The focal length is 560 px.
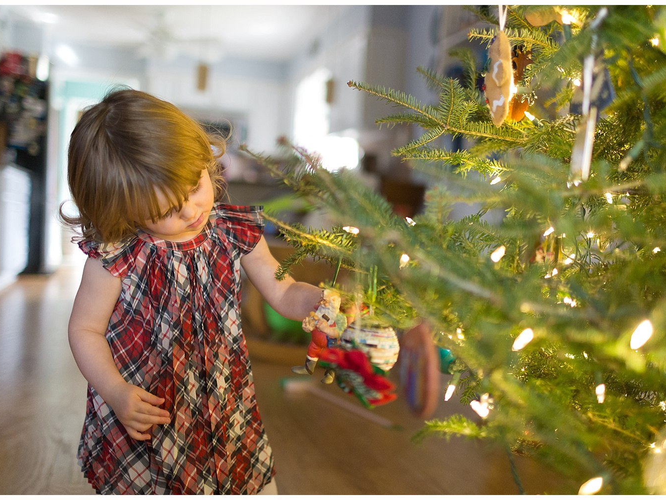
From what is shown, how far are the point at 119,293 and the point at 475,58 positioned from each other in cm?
61

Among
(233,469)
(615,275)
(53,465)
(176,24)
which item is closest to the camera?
(615,275)

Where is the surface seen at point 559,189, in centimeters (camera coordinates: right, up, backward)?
(20, 5, -49)

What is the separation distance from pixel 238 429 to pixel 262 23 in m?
5.85

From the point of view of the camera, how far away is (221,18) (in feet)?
19.4

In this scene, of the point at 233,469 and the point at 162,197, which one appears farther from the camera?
the point at 233,469

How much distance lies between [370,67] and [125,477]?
171 inches

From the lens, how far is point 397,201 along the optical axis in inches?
161

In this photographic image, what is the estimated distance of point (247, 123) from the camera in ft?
23.6

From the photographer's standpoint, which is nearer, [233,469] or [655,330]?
[655,330]

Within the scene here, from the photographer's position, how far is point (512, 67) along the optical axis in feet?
2.13

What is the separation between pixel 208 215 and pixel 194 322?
156 millimetres

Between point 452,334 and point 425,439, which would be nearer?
point 452,334

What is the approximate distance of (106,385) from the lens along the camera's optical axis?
73 centimetres

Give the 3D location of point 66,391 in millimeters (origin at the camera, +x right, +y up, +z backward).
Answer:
(-844, -449, -1786)

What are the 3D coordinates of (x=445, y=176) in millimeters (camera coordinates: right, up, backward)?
(101, 66, -498)

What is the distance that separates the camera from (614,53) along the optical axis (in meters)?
0.50

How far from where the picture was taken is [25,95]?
4.52 m

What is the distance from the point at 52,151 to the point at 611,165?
512 cm

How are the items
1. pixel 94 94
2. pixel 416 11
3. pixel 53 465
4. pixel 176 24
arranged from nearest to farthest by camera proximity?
pixel 53 465
pixel 416 11
pixel 176 24
pixel 94 94

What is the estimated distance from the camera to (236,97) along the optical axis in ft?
23.5

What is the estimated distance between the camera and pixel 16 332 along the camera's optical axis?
251 cm

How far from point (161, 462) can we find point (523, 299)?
59 cm
